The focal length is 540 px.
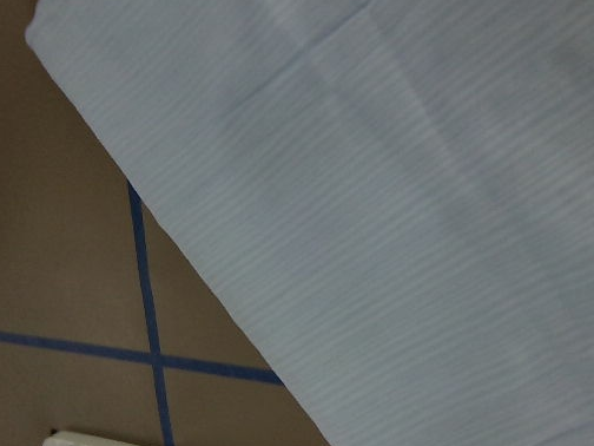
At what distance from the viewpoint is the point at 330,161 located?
12.49 inches

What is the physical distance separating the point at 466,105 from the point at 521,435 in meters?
0.185

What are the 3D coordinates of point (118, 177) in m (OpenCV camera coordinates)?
(-0.127, -0.032, 0.387)

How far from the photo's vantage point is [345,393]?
34.2cm

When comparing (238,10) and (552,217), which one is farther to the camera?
(238,10)

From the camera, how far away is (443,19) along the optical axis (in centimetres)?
28.0

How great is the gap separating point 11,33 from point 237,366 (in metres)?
0.293

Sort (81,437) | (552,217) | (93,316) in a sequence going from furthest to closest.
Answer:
1. (81,437)
2. (93,316)
3. (552,217)

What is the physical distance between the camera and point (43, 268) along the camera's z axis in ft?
1.438

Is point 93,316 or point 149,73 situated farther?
point 93,316

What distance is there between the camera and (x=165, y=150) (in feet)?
1.187

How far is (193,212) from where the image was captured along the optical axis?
1.183 feet

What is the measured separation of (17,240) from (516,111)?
0.385m

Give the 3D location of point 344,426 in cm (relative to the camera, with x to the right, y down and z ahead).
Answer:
(3.1, 13.1, 34.8)

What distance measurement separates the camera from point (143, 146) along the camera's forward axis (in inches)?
14.53

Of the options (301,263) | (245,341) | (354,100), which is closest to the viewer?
(354,100)

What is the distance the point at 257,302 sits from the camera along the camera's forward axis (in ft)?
1.162

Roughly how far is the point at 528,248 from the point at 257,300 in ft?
0.545

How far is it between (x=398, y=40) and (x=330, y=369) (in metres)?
0.199

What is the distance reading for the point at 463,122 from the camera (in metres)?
0.286

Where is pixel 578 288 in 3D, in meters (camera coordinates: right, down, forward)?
(0.144, 0.033, 0.278)

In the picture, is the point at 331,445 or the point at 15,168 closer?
the point at 331,445

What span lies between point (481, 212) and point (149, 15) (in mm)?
237
